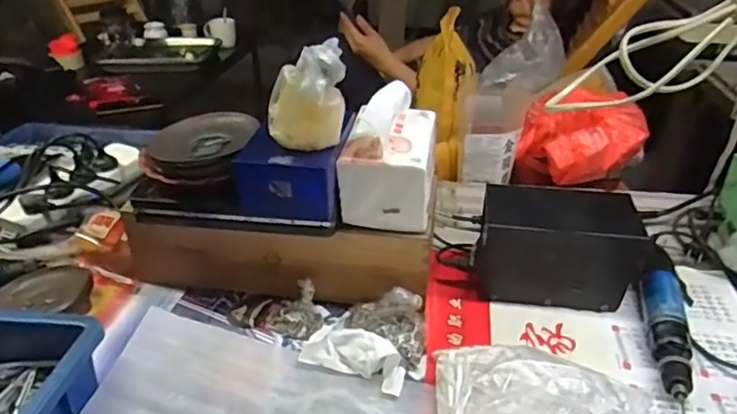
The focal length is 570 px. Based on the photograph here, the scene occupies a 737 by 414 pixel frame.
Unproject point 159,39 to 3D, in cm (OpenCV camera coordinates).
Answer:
(-76.4, -61.4, 210.0)

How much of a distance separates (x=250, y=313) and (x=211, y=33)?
1.646 metres

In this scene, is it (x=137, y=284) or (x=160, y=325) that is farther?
(x=137, y=284)

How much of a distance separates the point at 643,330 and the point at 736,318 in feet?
0.395

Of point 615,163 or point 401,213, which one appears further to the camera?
point 615,163

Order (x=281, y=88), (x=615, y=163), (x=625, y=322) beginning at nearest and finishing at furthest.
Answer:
1. (x=281, y=88)
2. (x=625, y=322)
3. (x=615, y=163)

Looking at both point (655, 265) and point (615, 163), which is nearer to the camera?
point (655, 265)

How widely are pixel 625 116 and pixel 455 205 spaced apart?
0.960 feet

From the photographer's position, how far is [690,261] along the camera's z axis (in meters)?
0.714

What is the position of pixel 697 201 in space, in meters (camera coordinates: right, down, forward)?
(0.446, -0.007, 0.778)

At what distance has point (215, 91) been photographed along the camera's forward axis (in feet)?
6.481

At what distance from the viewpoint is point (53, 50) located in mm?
1834

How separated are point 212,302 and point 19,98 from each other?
4.274 ft

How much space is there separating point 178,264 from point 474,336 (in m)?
0.349

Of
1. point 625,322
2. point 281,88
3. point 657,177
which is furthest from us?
point 657,177

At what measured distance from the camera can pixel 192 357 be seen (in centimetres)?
55.3

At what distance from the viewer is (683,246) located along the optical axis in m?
0.727

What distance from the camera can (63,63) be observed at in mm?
1844

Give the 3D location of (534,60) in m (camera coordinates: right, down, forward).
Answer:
(0.308, -0.272, 1.069)

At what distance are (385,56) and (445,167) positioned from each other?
0.479 m

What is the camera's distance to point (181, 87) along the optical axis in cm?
178.8

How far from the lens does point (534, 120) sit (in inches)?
36.21

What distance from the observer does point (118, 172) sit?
34.38 inches
